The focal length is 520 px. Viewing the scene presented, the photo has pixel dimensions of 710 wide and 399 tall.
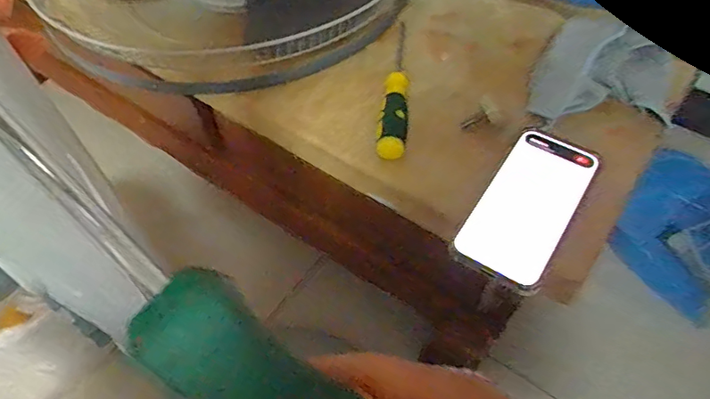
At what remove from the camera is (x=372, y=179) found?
465mm

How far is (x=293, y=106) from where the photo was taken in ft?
1.66

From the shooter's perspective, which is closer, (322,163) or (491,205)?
(491,205)

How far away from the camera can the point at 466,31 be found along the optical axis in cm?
56.6

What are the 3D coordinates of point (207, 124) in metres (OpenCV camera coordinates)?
(-0.177, -0.090, 0.630)

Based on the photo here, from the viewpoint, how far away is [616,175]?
17.81 inches

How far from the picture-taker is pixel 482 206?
1.381 ft

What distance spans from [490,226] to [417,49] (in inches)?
9.08

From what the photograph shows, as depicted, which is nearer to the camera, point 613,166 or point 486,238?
point 486,238

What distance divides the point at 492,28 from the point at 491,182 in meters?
0.22

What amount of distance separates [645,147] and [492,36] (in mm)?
197

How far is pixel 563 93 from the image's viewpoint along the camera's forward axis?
494 mm

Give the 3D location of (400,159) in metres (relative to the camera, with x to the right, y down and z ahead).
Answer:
(0.041, -0.035, 0.468)

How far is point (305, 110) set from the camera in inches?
19.70

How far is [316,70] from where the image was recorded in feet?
1.76

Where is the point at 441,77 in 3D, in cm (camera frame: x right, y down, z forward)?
(8.7, -12.3, 52.6)

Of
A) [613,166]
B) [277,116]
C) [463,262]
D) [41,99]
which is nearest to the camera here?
[41,99]

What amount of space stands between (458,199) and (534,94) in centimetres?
15.1

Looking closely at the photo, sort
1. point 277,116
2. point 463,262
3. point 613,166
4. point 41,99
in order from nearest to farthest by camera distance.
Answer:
point 41,99 → point 463,262 → point 613,166 → point 277,116

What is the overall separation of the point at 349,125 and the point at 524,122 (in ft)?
0.53

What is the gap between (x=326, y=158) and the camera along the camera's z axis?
1.597 ft

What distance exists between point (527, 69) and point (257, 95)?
0.27 meters

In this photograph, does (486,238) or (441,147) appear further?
(441,147)
